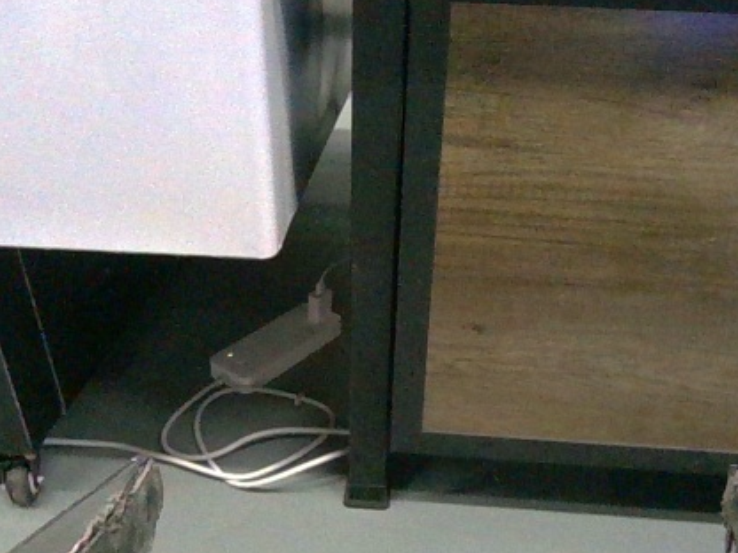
<question>Report the depth value at the surface at 526,176. A rough figure will do.</question>
<answer>It's roughly 23 inches from the lens.</answer>
<question>the depth at the surface at 699,305? A rough figure will do.</question>
<answer>Looks like 24 inches.</answer>
<question>Tell me the distance between the surface at 518,250 and the surface at 721,163. A rough figure will do.</question>
<answer>My estimate is 7 inches.</answer>
<question>Is the surface at 518,250 less than 40 inches out from the lens? Yes or no?</question>
<answer>yes</answer>
